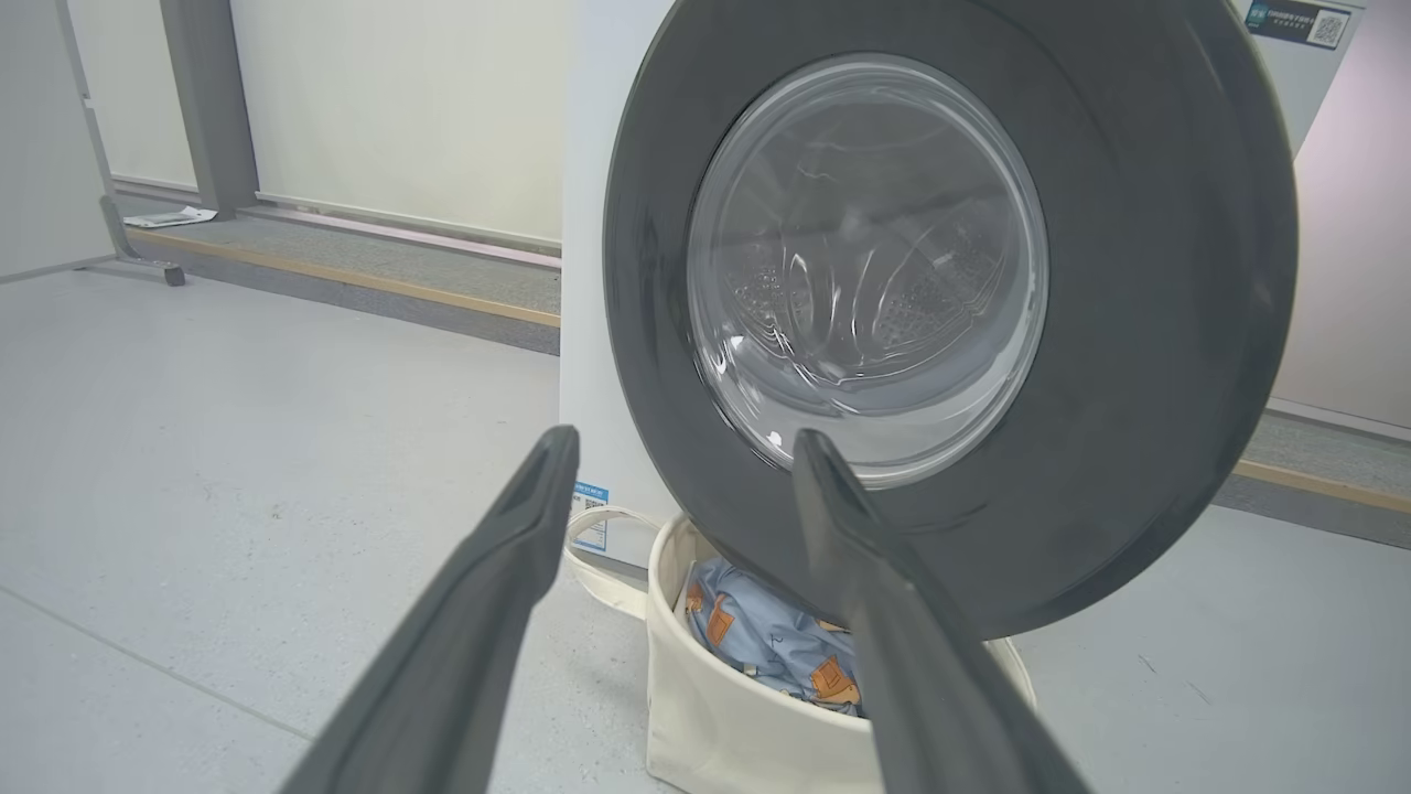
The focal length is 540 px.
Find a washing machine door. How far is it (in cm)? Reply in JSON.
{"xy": [1158, 331], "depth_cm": 24.1}
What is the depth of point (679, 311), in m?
0.56
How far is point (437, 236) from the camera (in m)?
1.62
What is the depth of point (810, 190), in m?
0.51
